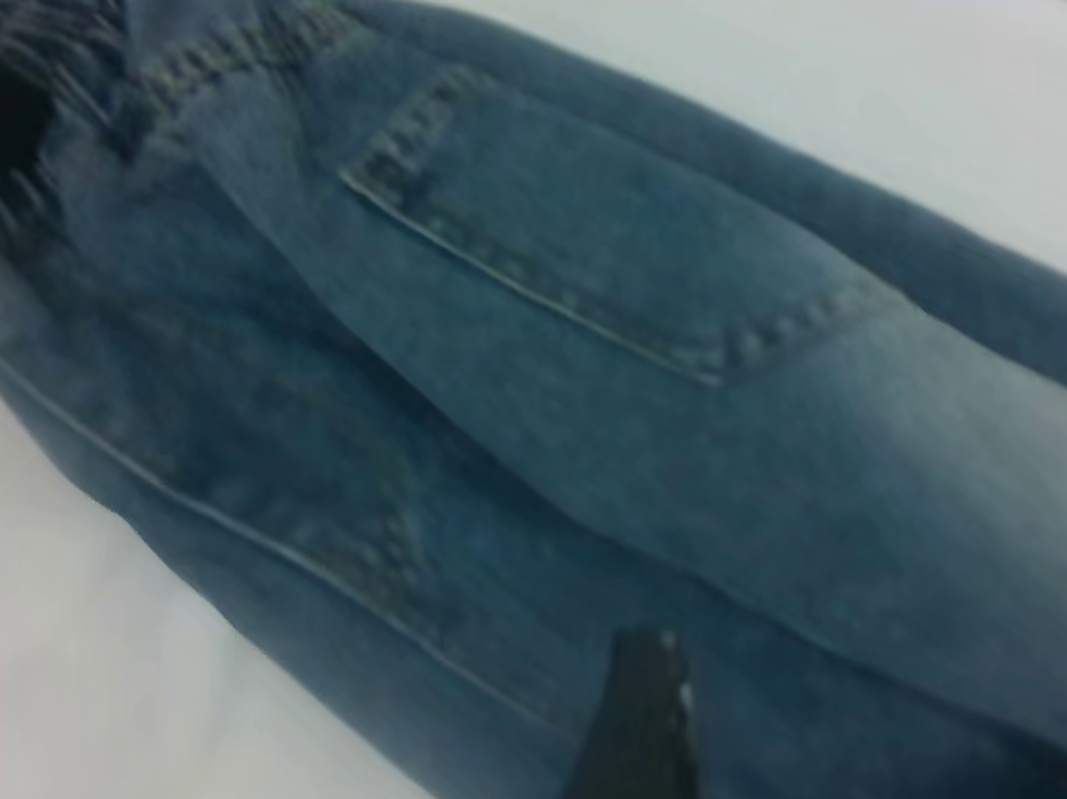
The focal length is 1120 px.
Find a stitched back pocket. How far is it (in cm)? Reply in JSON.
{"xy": [605, 232], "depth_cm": 31.3}
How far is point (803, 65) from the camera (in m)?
0.345
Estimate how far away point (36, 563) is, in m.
0.294
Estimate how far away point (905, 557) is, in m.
0.271
